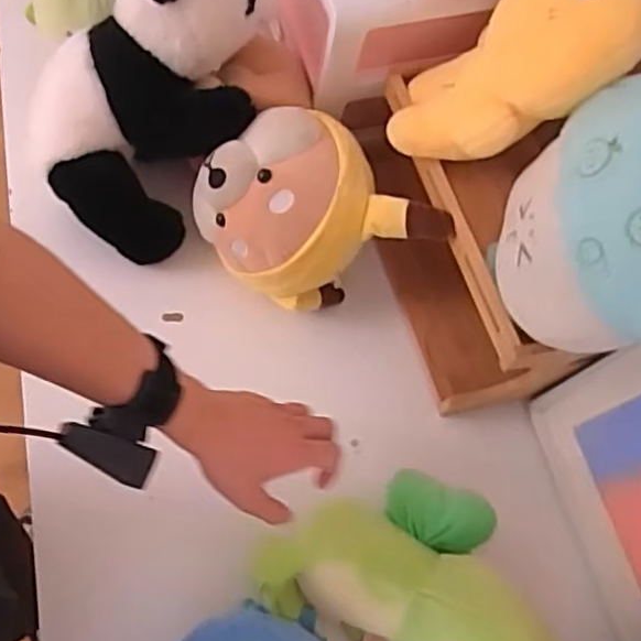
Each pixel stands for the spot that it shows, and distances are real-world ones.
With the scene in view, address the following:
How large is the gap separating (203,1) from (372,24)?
0.565 ft

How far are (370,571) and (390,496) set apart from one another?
0.289 ft

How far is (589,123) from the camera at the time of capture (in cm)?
60.5

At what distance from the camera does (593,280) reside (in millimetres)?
581

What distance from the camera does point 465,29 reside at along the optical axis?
0.756m

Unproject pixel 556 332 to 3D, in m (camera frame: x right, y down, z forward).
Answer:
(0.175, 0.004, 0.628)

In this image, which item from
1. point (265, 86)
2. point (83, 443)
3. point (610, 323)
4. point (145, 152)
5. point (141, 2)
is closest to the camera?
point (83, 443)

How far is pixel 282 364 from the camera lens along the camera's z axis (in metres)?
0.854

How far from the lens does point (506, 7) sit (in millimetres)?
648

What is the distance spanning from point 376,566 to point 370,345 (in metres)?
0.266

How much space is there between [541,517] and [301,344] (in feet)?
0.935

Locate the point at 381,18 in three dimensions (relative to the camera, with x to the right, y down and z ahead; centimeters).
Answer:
(5.7, -30.1, 72.0)

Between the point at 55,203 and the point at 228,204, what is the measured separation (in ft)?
0.676

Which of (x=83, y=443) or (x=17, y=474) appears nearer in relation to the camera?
(x=83, y=443)

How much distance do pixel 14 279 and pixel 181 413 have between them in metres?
0.183

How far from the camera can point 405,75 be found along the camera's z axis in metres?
0.756

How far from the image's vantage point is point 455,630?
60.9 centimetres

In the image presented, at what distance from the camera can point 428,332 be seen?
32.26 inches

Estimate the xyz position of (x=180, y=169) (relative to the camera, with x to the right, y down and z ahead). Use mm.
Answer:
(-169, -183, 839)

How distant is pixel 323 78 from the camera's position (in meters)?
0.800

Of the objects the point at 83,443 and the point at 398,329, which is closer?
the point at 83,443

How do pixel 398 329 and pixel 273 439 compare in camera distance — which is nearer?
pixel 273 439

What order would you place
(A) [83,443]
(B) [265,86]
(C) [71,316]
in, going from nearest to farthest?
1. (C) [71,316]
2. (A) [83,443]
3. (B) [265,86]
